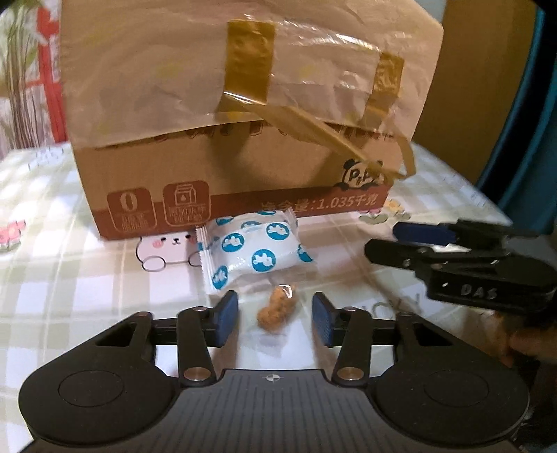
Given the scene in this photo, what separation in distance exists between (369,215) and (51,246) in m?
0.33

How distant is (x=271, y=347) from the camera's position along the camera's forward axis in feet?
0.52

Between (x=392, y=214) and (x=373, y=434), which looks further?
(x=392, y=214)

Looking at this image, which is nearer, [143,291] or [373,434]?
[373,434]

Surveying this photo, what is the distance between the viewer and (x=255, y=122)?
16.5cm

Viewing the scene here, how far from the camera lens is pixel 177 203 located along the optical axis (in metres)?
0.19

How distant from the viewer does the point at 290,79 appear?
0.15 m

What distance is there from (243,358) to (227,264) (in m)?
0.06

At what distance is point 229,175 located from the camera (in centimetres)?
18.9

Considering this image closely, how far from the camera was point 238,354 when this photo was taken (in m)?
0.15

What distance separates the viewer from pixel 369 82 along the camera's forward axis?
0.16 metres

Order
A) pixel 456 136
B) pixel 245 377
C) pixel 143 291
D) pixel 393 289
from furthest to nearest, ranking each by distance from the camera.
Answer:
pixel 456 136, pixel 393 289, pixel 143 291, pixel 245 377

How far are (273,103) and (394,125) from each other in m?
0.12

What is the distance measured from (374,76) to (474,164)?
72.6 cm

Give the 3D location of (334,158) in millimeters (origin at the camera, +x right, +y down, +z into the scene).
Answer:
(51, -66, 208)

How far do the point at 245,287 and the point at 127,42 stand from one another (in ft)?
0.57

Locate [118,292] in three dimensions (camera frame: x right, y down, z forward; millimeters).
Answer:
(-115, 41, 165)

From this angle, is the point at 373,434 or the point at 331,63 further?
the point at 331,63

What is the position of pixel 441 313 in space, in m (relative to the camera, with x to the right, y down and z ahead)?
(0.149, 0.068, 0.190)

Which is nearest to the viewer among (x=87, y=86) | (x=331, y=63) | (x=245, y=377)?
(x=245, y=377)

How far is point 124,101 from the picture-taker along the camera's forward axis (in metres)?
0.12

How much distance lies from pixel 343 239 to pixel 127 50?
0.23 m

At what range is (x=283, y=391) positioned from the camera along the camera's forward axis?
5.6 centimetres
